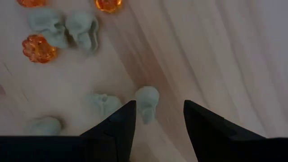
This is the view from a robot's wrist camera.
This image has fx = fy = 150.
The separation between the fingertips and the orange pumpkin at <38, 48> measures 110 millimeters.
